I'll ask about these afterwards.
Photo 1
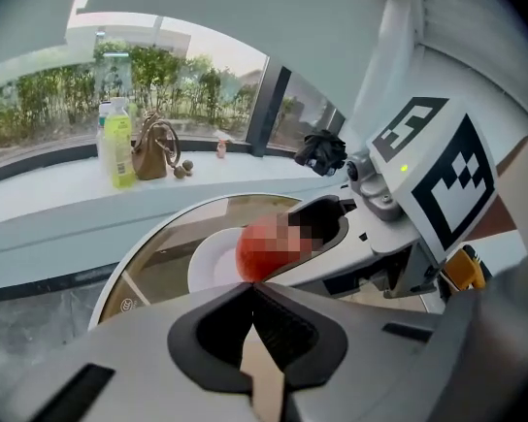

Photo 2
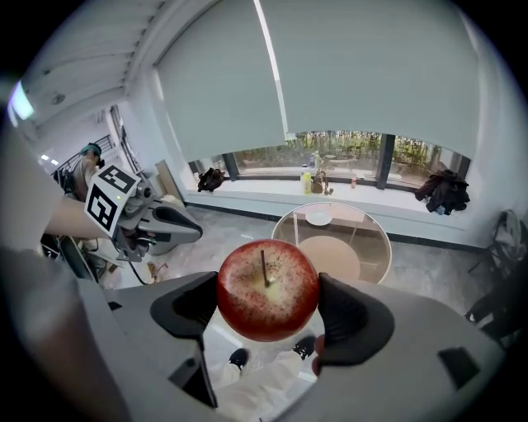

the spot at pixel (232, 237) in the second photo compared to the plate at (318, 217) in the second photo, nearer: The plate at (318, 217) in the second photo
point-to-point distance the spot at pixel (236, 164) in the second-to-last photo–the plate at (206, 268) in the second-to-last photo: 60.5cm
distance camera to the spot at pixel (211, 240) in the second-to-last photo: 19.9cm
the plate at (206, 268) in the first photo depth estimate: 16.5cm
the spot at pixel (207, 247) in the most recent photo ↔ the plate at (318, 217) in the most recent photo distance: 130.8cm
